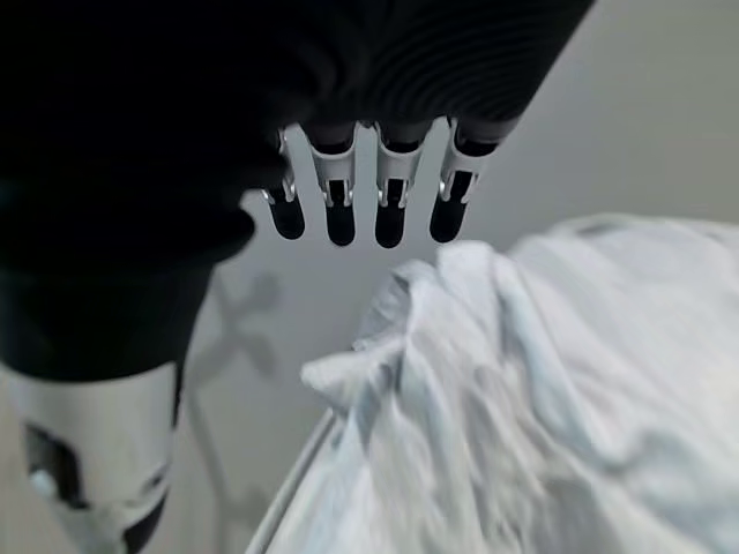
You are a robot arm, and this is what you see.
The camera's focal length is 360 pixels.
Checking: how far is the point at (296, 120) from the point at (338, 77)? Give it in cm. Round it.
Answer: That's roughly 1 centimeter.
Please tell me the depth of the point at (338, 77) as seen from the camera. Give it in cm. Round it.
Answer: Looks like 6 centimeters.
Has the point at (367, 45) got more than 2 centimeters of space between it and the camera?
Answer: yes
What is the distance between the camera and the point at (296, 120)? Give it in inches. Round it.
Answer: 2 inches or so.
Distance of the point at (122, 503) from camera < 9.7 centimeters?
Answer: yes
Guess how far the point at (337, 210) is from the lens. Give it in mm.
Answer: Around 176 millimeters.
